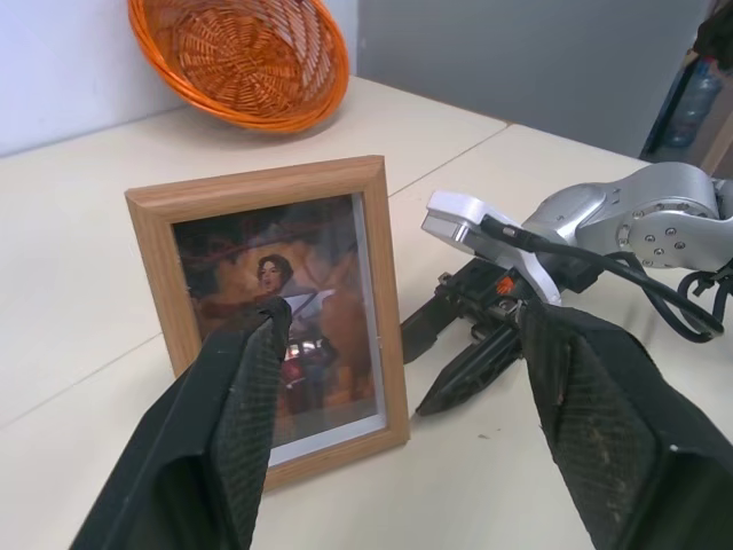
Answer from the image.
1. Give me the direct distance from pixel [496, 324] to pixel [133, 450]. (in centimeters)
The distance is about 24.0 cm.
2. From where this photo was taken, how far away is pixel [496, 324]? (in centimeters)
Somewhere near 27.4 cm.
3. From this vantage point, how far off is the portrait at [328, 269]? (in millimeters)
Looks like 221 mm.
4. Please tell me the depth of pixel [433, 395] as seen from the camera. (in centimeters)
I'd say 26.1 cm.
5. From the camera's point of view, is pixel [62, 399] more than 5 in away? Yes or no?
Yes.
